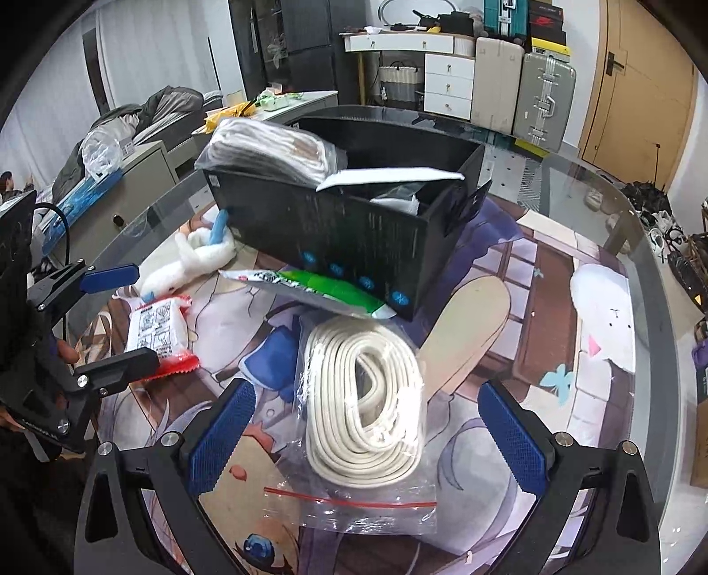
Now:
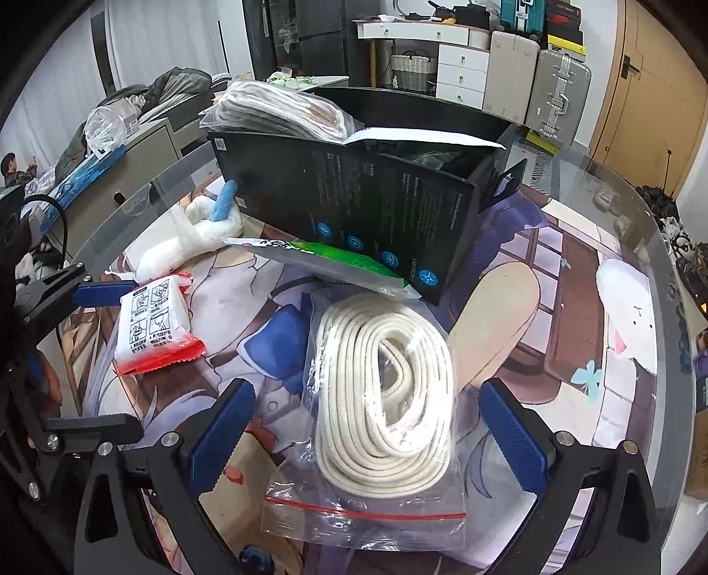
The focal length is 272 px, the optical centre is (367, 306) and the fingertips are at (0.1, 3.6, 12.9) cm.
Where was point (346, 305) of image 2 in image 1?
[328, 326]
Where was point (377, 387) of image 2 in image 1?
[355, 394]
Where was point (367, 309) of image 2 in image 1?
[345, 329]
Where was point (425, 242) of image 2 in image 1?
[393, 269]
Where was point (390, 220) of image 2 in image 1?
[364, 250]
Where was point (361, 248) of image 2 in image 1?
[342, 274]
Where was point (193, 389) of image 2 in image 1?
[201, 401]
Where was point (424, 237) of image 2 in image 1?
[392, 265]
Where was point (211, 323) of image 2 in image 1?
[215, 343]
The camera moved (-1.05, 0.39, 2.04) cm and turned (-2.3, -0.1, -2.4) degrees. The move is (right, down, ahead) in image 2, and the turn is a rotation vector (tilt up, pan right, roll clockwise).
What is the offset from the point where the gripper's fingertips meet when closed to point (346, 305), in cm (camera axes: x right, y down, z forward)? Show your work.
In image 1: (328, 326)
Lens distortion: small
Corrected for the turn = (328, 326) rotated by (2.3, 0.1, 2.4) degrees = (328, 313)
Disparity in x = 328 - 346 = -18 px
Pixels from centre = 328 - 367 = -39 px
Depth = (focal length * move right - pixels from centre * move ahead) / disparity = (272 * (-1.05) - (-39) * 2.04) / (-18) = (-285.6 - (-79.56)) / (-18) = -206.04 / (-18) = 11.4 cm
Right of the camera = (x - centre x) * depth / focal length = (346 - 367) * 11.4 / 272 = -0.9 cm
Down from the camera = (y - centre y) * depth / focal length = (305 - 306) * 11.4 / 272 = 0.0 cm
From the fingertips = (right, down, depth) - fingertips = (-0.9, 0.0, 11.4) - (0.1, 3.6, 12.9) = (-1.0, -3.6, -1.5) cm
Would the fingertips close on that exact spot? no
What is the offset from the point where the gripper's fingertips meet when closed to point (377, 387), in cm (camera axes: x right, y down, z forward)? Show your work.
In image 1: (355, 394)
Lens distortion: small
Corrected for the turn = (355, 394) rotated by (2.3, 0.1, 2.4) degrees = (352, 382)
Disparity in x = 352 - 377 = -25 px
Pixels from centre = 352 - 367 = -15 px
Depth = (focal length * move right - pixels from centre * move ahead) / disparity = (272 * (-1.05) - (-15) * 2.04) / (-25) = (-285.6 - (-30.6)) / (-25) = -255 / (-25) = 10.2 cm
Right of the camera = (x - centre x) * depth / focal length = (377 - 367) * 10.2 / 272 = 0.4 cm
Down from the camera = (y - centre y) * depth / focal length = (387 - 306) * 10.2 / 272 = 3.0 cm
From the fingertips = (right, down, depth) - fingertips = (0.4, 3.0, 10.2) - (0.1, 3.6, 12.9) = (0.3, -0.6, -2.7) cm
Would the fingertips close on that exact spot? maybe
